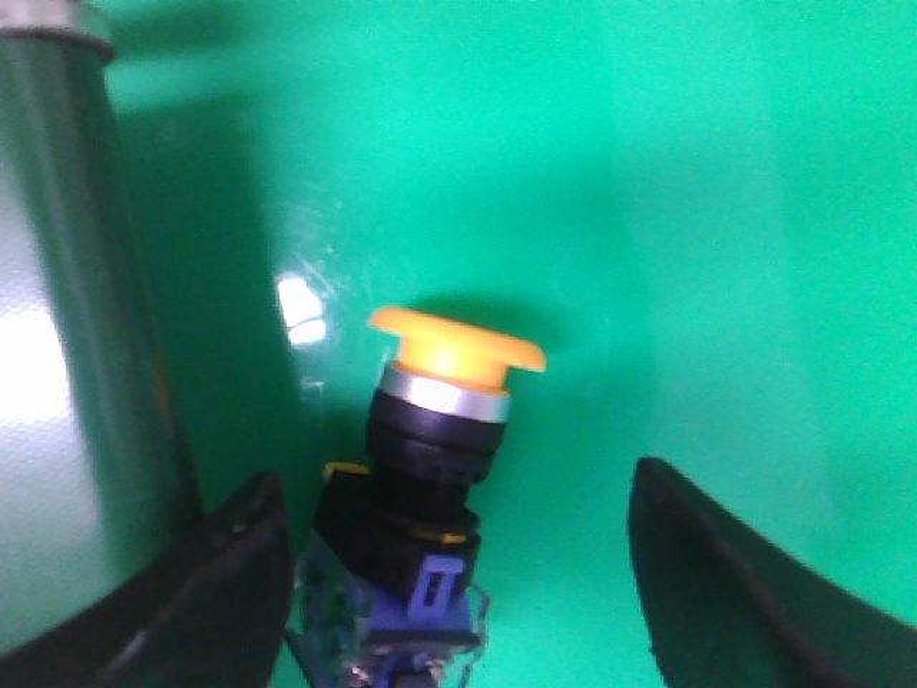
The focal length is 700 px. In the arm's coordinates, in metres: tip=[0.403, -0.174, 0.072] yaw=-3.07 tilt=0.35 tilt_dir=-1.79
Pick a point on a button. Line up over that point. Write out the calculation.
Button: at (430, 430)
Where the gripper would land: (458, 487)
Error right in the picture ≈ -0.005 m
Error up in the picture ≈ 0.011 m
Picture right, in the arm's axes = (cos(yaw), sin(yaw)) = (cos(-3.07), sin(-3.07)) = (-0.997, -0.072)
Picture up, in the arm's axes = (-sin(yaw), cos(yaw)) = (0.072, -0.997)
Move = error right × picture right + error up × picture up = -0.005 × (-0.997, -0.072) + 0.011 × (0.072, -0.997) = (0.006, -0.011) m
New position = tip + move = (0.403, -0.174) + (0.006, -0.011) = (0.409, -0.185) m
Length of the move = √(0.006² + (-0.011)²) = 0.013 m
Lined up before the move (within 0.02 m)? 0.013 < 0.02, so yes
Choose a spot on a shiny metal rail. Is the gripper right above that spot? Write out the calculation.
Shiny metal rail: at (56, 359)
Where the gripper would land: (458, 487)
Error right in the picture ≈ -0.059 m
Error up in the picture ≈ 0.028 m
Picture right, in the arm's axes = (cos(yaw), sin(yaw)) = (cos(-3.07), sin(-3.07)) = (-0.997, -0.072)
Picture up, in the arm's axes = (-sin(yaw), cos(yaw)) = (0.072, -0.997)
Move = error right × picture right + error up × picture up = -0.059 × (-0.997, -0.072) + 0.028 × (0.072, -0.997) = (0.061, -0.024) m
New position = tip + move = (0.403, -0.174) + (0.061, -0.024) = (0.464, -0.198) m
Length of the move = √(0.061² + (-0.024)²) = 0.066 m
Lined up (within 0.02 m)? 0.066 ≥ 0.02, so no
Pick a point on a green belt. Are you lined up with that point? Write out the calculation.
Green belt: at (718, 215)
Where the gripper would land: (458, 487)
Error right in the picture ≈ 0.069 m
Error up in the picture ≈ 0.057 m
Picture right, in the arm's axes = (cos(yaw), sin(yaw)) = (cos(-3.07), sin(-3.07)) = (-0.997, -0.072)
Picture up, in the arm's axes = (-sin(yaw), cos(yaw)) = (0.072, -0.997)
Move = error right × picture right + error up × picture up = 0.069 × (-0.997, -0.072) + 0.057 × (0.072, -0.997) = (-0.065, -0.062) m
New position = tip + move = (0.403, -0.174) + (-0.065, -0.062) = (0.338, -0.236) m
Length of the move = √((-0.065)² + (-0.062)²) = 0.090 m
Lined up (within 0.02 m)? 0.090 ≥ 0.02, so no
